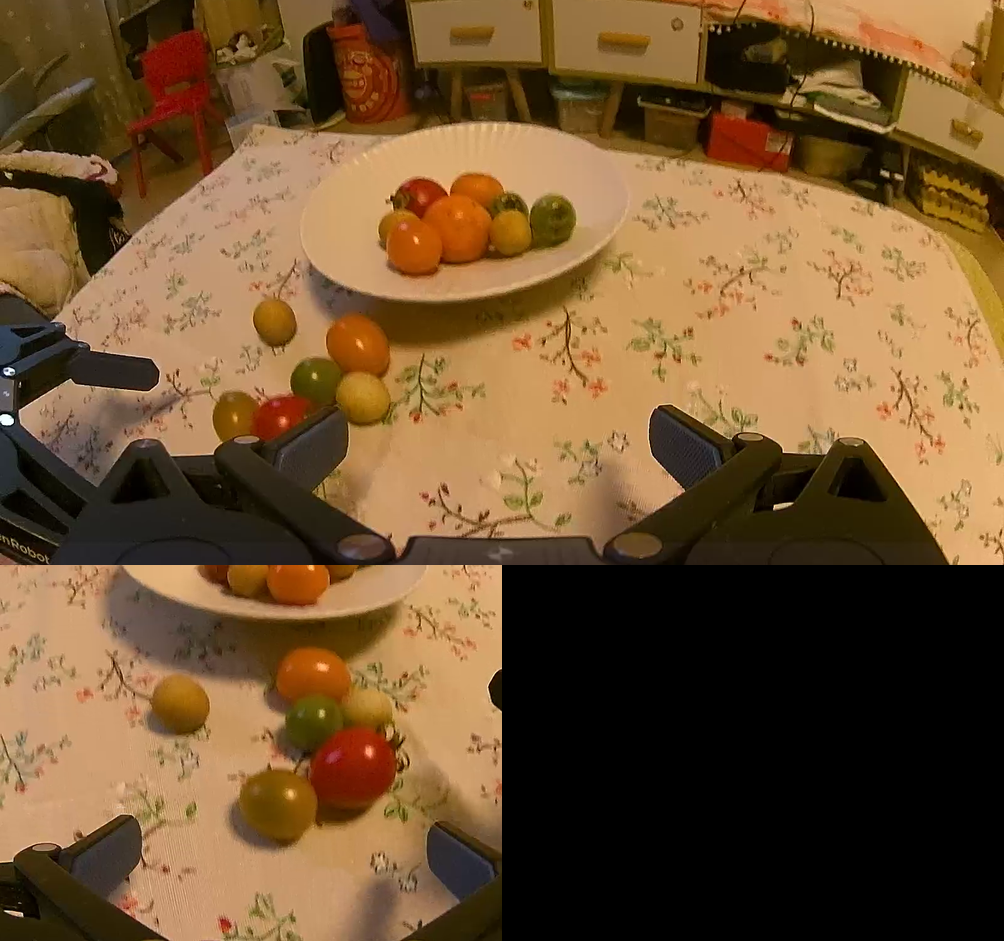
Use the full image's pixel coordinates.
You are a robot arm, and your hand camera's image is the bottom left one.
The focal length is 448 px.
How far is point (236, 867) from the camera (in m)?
0.173
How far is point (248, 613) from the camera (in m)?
0.214
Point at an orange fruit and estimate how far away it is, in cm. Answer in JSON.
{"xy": [313, 674], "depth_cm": 22.0}
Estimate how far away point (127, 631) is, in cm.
26.6
